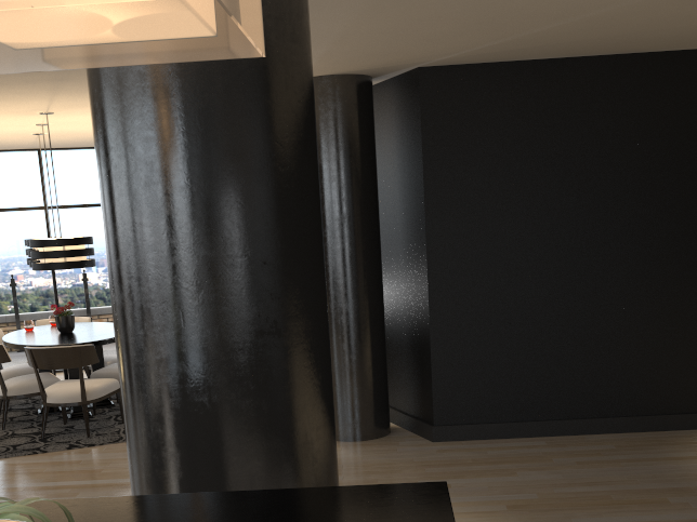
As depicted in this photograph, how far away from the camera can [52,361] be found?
7.91m

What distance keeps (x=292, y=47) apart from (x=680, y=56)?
4.29 metres

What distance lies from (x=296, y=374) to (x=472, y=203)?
3.81 m

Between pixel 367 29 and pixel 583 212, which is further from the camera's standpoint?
pixel 583 212

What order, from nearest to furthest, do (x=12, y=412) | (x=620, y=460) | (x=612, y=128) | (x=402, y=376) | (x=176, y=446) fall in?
(x=176, y=446)
(x=620, y=460)
(x=612, y=128)
(x=402, y=376)
(x=12, y=412)

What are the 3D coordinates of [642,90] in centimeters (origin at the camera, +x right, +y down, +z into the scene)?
(207, -119, 698)

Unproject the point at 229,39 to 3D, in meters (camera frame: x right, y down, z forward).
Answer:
(-0.23, -0.43, 1.95)

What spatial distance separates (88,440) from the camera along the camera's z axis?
7.84 m

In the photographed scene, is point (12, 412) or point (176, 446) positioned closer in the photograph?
point (176, 446)

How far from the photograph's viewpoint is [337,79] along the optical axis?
283 inches

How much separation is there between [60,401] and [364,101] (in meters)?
3.52

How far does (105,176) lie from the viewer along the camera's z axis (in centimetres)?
332

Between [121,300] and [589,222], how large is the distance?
4507mm

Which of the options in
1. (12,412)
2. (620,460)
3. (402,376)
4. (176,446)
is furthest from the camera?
(12,412)

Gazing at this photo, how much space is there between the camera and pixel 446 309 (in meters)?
7.11

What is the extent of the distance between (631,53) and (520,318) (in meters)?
2.00

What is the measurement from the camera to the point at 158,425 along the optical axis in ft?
10.8

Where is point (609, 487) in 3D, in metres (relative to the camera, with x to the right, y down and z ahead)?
(1.60, 1.38, 5.70)

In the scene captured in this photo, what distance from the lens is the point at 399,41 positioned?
236 inches

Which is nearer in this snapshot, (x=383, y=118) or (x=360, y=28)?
(x=360, y=28)

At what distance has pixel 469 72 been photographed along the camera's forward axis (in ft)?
23.0

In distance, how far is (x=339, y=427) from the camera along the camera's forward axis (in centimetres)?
733

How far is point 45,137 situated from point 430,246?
5.36m
